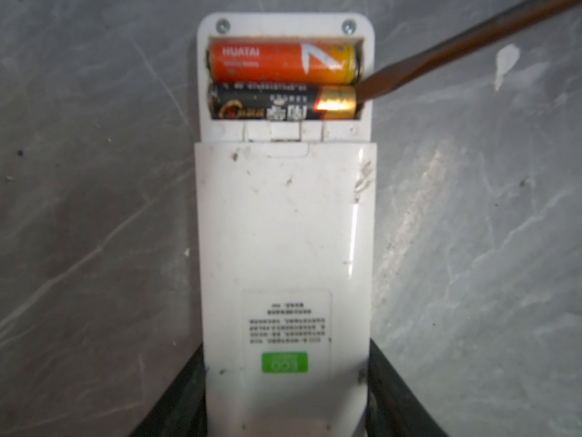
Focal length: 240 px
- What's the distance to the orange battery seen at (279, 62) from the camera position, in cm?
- Its depth is about 7.0 centimetres.
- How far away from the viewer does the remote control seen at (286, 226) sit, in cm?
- It's about 7.3 centimetres away.
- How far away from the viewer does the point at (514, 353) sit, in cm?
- That's 9.9 centimetres.
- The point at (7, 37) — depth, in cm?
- That's 8.2 centimetres.
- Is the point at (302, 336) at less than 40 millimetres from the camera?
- No.
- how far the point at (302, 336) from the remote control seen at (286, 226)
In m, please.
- Close to 0.033 metres.
